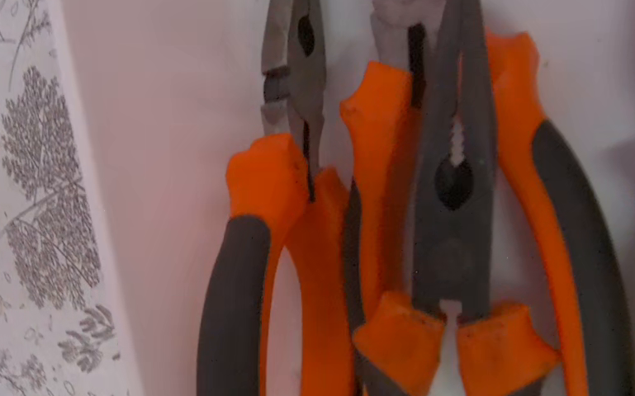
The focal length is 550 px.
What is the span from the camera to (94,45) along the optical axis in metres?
0.15

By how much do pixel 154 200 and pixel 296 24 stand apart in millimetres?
60

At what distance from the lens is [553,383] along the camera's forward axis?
0.13 meters

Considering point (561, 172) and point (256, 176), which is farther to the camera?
point (256, 176)

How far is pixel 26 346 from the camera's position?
10.40 inches

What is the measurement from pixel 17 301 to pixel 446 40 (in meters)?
0.24

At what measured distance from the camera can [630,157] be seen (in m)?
0.13

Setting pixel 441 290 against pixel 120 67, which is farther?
pixel 120 67

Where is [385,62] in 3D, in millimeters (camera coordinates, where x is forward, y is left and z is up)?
(142, -16, 30)

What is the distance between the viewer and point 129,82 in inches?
6.28

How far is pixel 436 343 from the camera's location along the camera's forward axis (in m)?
0.12

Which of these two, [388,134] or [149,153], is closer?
[388,134]

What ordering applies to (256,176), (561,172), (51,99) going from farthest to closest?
(51,99) → (256,176) → (561,172)

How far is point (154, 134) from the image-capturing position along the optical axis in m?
0.16

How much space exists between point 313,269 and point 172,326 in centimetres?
4.1

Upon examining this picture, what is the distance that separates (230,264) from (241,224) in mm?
10

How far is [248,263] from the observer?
0.433ft

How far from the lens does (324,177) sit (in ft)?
0.51

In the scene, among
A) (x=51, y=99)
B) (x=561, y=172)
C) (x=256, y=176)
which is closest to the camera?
(x=561, y=172)

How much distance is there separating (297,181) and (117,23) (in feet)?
0.22

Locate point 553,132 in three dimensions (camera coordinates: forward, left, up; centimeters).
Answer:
(12.4, -5.0, 1.2)

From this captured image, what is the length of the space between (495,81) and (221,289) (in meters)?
0.08

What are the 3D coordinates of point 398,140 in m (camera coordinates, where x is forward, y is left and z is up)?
(0.139, -0.019, 0.012)
